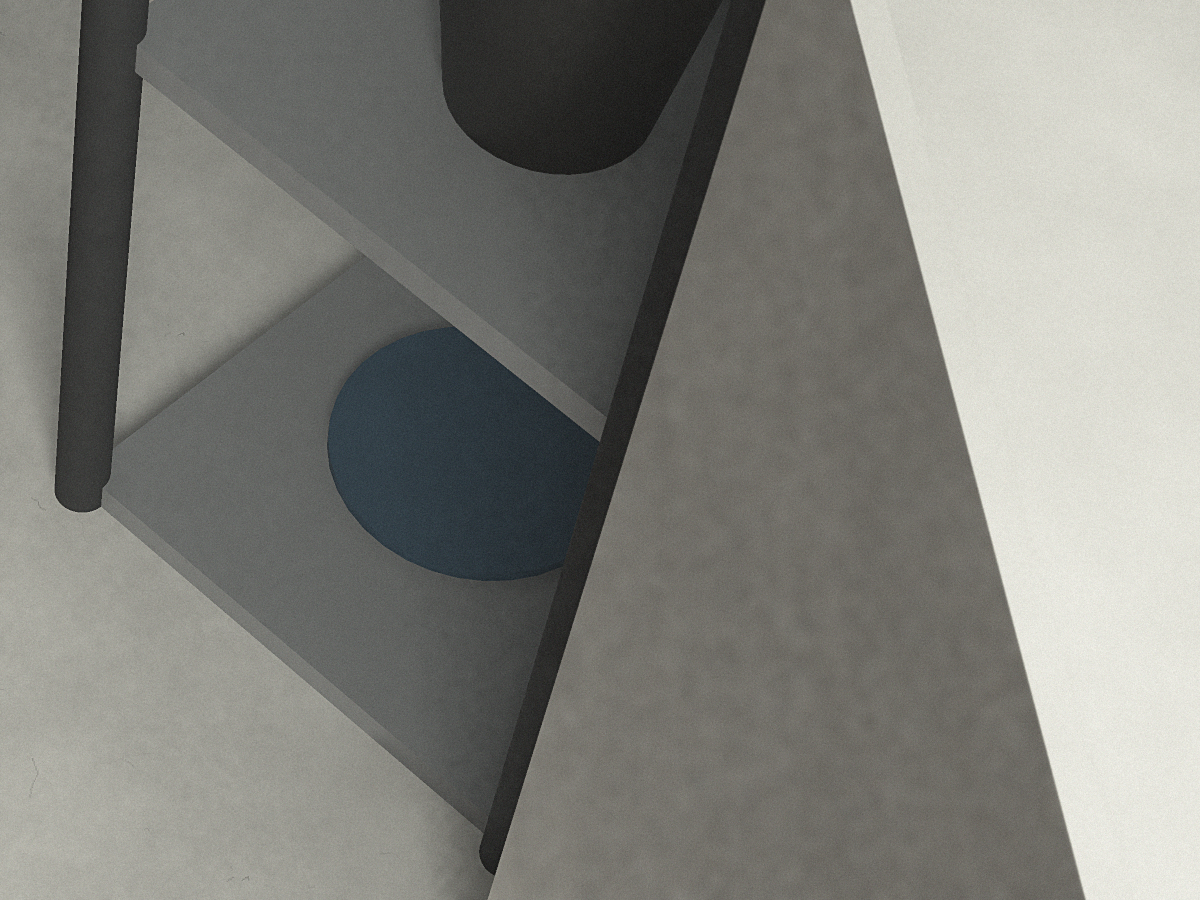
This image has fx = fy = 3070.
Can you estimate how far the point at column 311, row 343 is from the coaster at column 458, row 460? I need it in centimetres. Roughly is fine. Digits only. 7
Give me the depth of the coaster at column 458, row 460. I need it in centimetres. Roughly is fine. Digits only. 102
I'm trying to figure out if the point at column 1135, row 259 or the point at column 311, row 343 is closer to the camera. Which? point at column 1135, row 259
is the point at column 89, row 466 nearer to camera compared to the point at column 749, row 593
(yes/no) no
